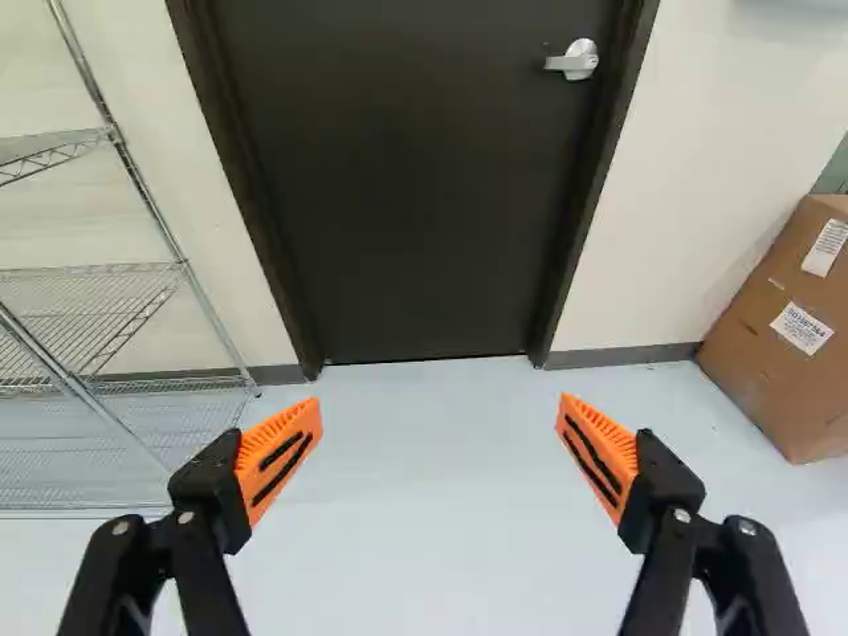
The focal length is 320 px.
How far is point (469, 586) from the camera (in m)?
0.83
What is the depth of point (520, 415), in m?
1.21
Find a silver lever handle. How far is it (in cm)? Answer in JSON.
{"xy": [578, 62], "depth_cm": 72.5}
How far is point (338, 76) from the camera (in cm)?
71.9
